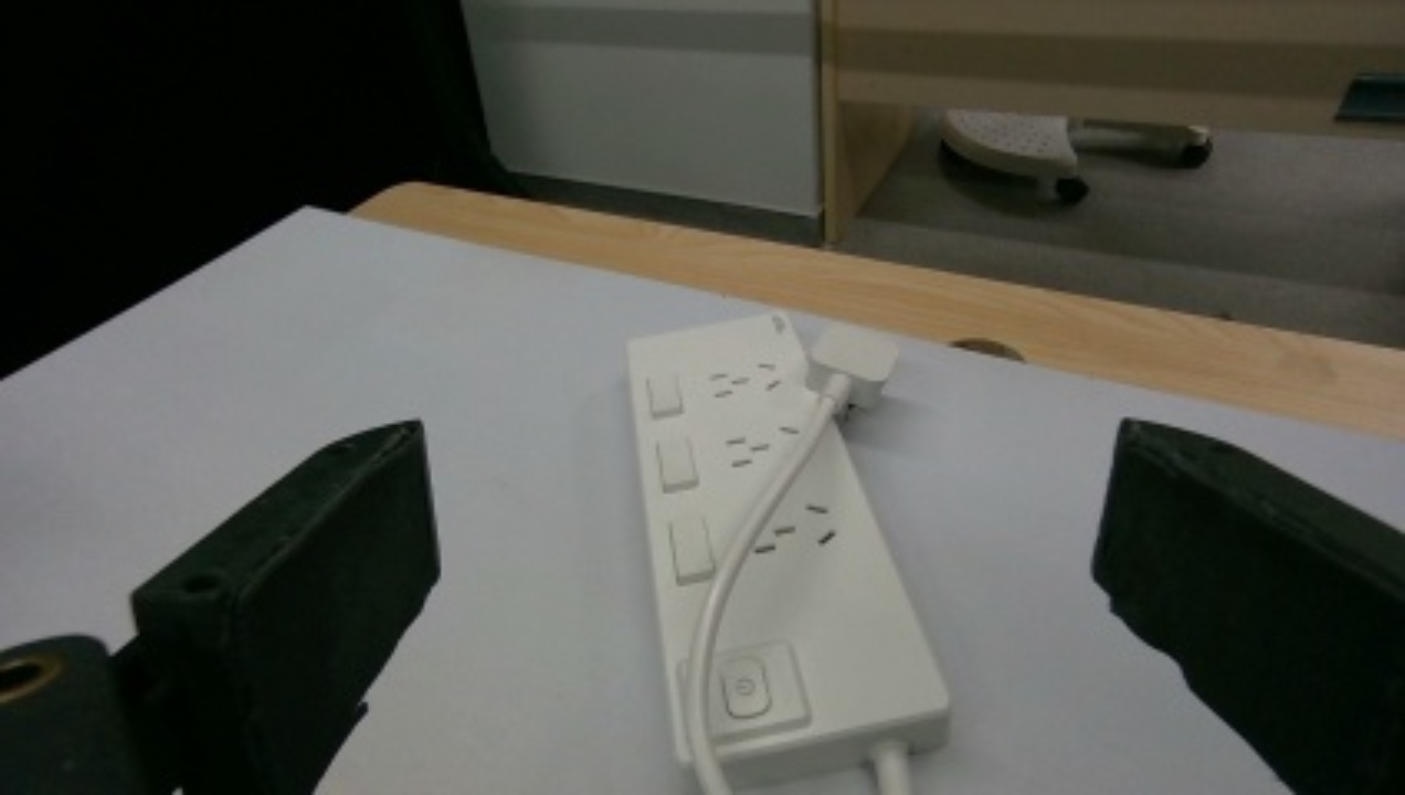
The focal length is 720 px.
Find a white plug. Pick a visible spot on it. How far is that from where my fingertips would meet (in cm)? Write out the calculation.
Where the fingertips would meet: pixel (758, 439), depth ≈ 11.2 cm
White plug: pixel (849, 352), depth ≈ 32.0 cm
Forward = object depth - fingertip depth = 32.0 - 11.2 = 20.8 cm
Right of the fingertips ≈ 5.7 cm
Down from the fingertips ≈ -2.6 cm
Total distance = sqrt(forward^2 + right^2 + down^2) = sqrt(20.8^2 + 5.7^2 + (-2.6)^2) = 21.7 cm
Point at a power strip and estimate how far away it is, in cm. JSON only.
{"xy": [826, 687], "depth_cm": 22.3}
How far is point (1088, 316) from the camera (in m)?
0.412
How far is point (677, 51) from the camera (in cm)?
151.0
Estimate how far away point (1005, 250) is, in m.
1.539
